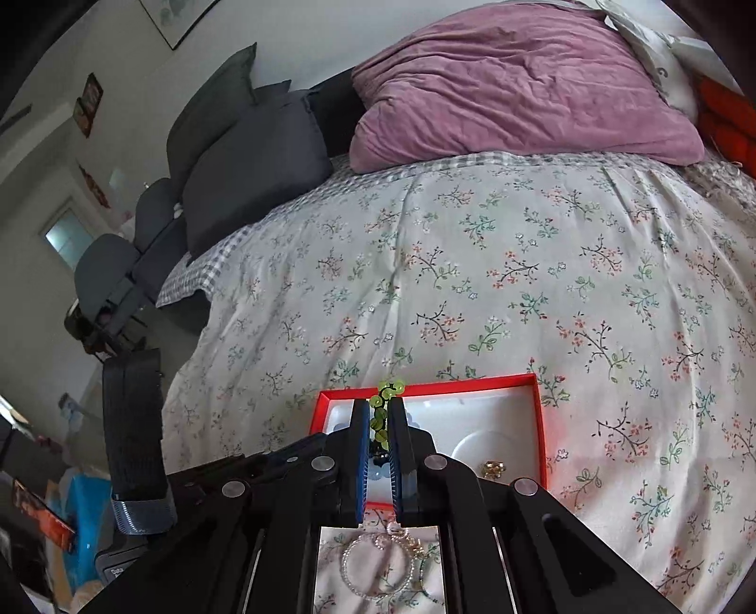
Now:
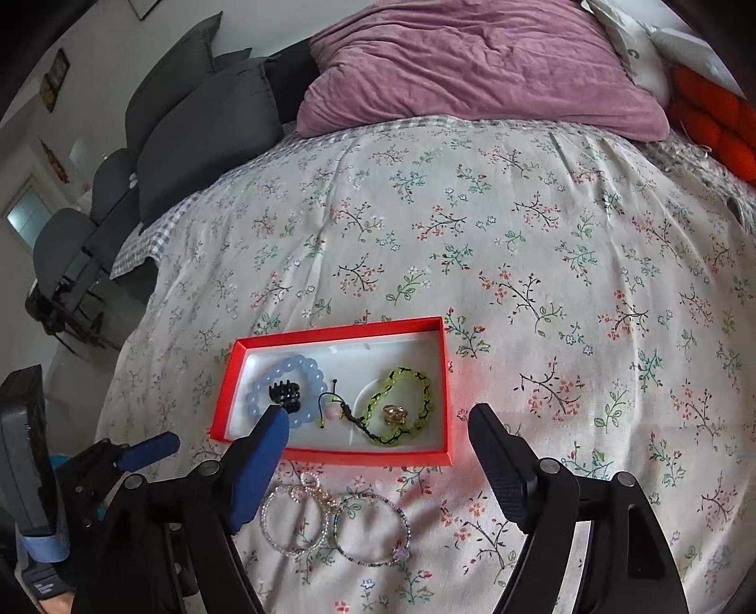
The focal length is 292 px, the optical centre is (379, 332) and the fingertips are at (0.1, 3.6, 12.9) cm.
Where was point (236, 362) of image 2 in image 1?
[320, 414]
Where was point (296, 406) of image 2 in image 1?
[383, 461]
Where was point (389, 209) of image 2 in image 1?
[462, 255]
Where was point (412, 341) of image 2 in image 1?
[507, 397]
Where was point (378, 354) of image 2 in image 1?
[473, 409]
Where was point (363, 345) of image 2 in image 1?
[457, 400]
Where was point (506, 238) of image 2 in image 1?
[577, 284]
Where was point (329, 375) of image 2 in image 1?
[424, 427]
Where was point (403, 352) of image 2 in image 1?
[498, 407]
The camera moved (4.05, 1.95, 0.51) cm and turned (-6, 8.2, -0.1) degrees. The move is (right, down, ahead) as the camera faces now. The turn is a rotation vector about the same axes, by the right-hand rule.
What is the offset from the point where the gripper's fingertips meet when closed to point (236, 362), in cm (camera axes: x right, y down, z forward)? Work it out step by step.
In image 1: (320, 414)
Lens distortion: too large to triangulate
Depth ≈ 23.2 cm
Right of the camera ≈ -12.5 cm
Down from the camera ≈ 2.6 cm
Offset = (right, down, depth) − fingertips = (-12.5, 2.6, 23.2) − (0.1, 3.6, 12.9) = (-12.6, -1.0, 10.3) cm
Would closing now pinch that exact spot? no
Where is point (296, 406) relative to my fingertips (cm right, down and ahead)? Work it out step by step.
In image 1: (383, 461)
Lens distortion: too large to triangulate
Depth ≈ 20.4 cm
Right of the camera ≈ -6.1 cm
Down from the camera ≈ 5.4 cm
Offset = (right, down, depth) − fingertips = (-6.1, 5.4, 20.4) − (0.1, 3.6, 12.9) = (-6.2, 1.8, 7.5) cm
Would closing now pinch that exact spot? no
